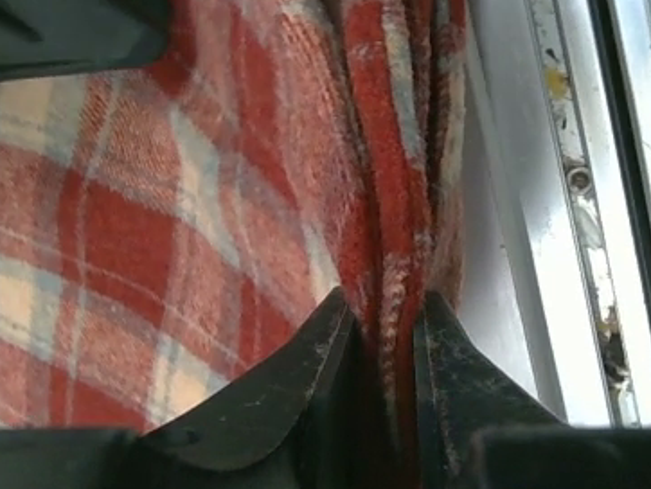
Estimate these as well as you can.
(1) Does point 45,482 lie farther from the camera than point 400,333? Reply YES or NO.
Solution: NO.
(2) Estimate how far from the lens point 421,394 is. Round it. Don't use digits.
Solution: Nine centimetres.
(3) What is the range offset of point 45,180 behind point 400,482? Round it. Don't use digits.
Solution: Eighteen centimetres.
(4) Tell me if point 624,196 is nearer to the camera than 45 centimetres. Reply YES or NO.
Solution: YES.
